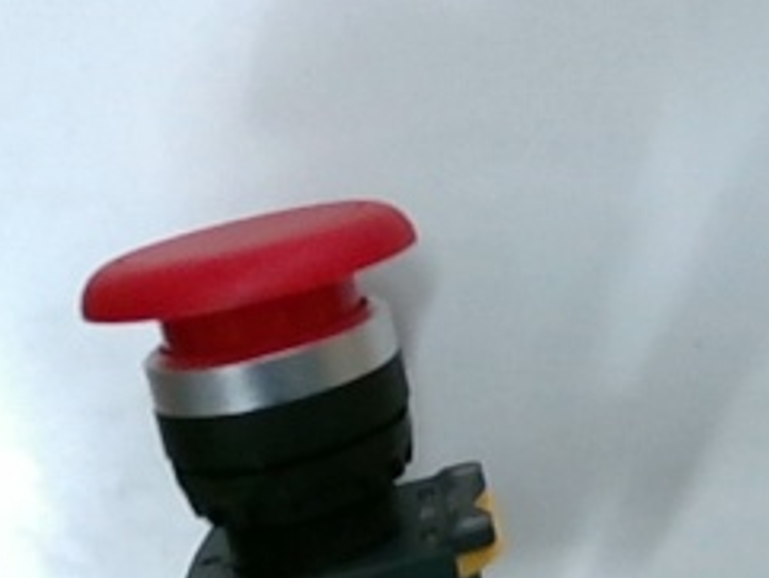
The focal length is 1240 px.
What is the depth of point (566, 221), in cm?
19.2
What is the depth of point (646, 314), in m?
0.196
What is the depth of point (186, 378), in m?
0.138
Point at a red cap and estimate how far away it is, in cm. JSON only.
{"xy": [247, 273], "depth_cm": 13.5}
